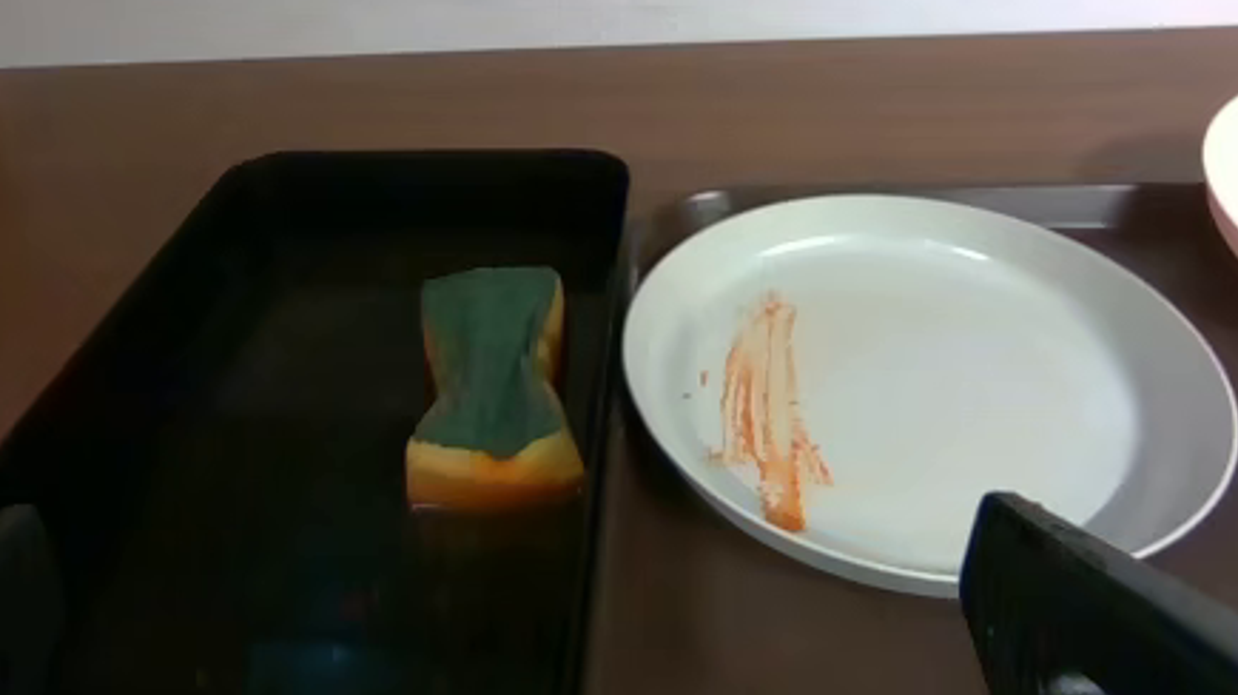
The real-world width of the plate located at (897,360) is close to 0.181 meters.
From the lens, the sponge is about 0.283 meters away.
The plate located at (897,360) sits 0.332 meters from the camera.
